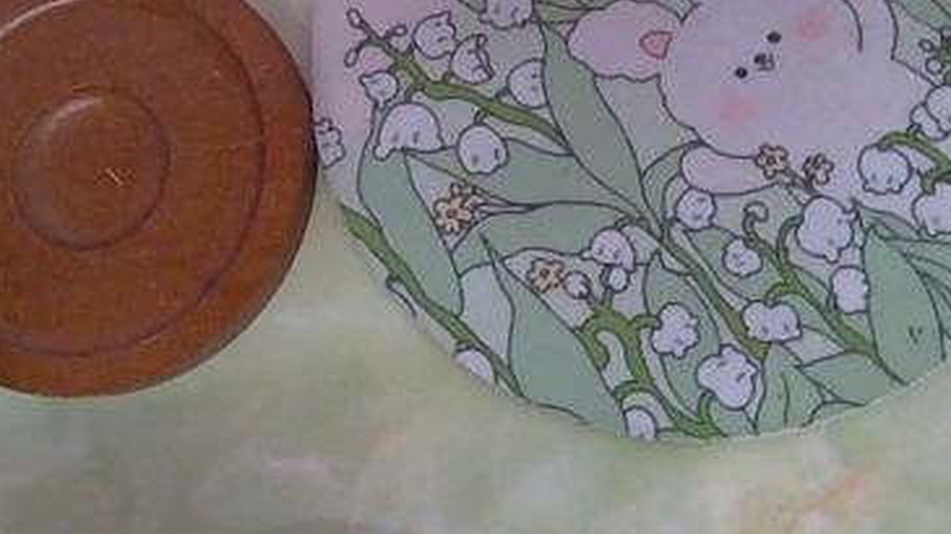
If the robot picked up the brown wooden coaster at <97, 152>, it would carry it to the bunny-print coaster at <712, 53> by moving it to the right in the frame.
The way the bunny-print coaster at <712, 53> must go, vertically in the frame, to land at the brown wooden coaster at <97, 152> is down.
